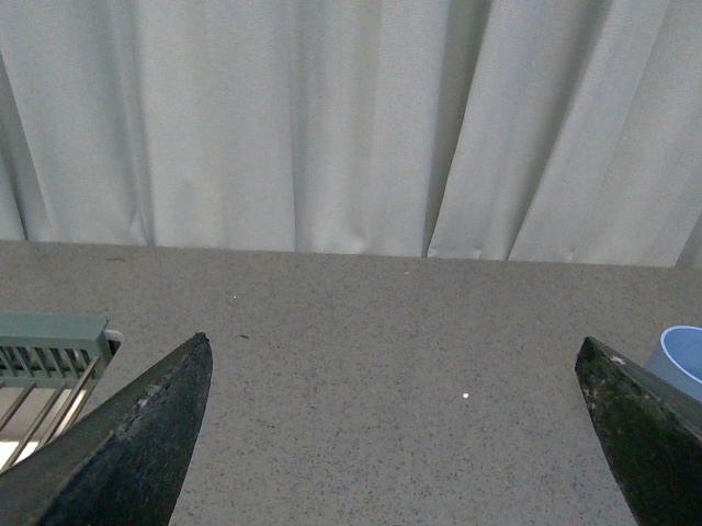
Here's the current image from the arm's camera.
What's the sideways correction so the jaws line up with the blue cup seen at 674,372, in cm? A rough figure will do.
Right 25 centimeters
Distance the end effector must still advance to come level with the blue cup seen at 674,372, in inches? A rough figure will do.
7 inches
